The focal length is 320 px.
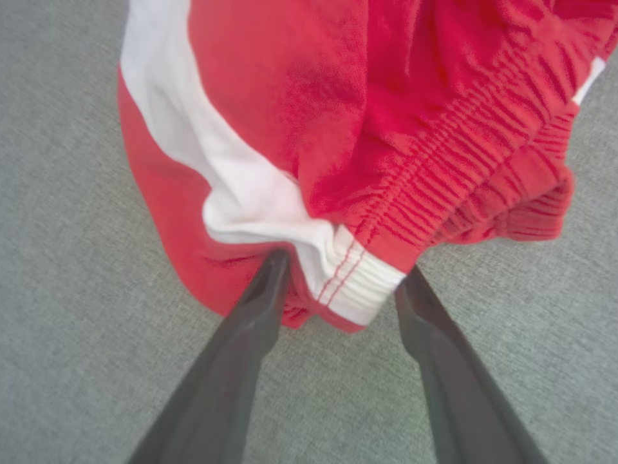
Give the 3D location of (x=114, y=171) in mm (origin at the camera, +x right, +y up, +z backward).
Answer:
(-80, 25, -136)

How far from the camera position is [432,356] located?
7.3cm

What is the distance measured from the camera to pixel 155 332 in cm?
12.7

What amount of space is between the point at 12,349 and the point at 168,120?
128mm

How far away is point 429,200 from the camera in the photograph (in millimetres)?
80

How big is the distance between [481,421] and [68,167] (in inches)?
6.70

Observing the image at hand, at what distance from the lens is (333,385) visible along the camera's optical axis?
0.116m

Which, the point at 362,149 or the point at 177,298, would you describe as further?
the point at 177,298

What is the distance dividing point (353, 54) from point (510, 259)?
0.300 ft

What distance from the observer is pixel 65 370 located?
13.3 cm

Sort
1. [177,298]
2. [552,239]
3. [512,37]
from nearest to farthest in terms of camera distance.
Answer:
[512,37] < [552,239] < [177,298]

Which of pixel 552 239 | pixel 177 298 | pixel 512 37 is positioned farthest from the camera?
pixel 177 298

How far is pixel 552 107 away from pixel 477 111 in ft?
0.059

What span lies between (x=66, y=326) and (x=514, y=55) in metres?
0.180

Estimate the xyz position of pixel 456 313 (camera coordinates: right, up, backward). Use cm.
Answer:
(5.4, -3.0, -11.3)

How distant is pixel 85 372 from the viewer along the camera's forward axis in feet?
0.432

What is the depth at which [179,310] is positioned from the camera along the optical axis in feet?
0.415

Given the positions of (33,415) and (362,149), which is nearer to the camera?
(362,149)

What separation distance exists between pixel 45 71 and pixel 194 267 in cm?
12.2

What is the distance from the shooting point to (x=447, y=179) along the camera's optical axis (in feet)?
0.257

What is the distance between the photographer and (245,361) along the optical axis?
2.91 inches

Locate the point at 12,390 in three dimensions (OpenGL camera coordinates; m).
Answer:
(-0.128, -0.068, -0.139)
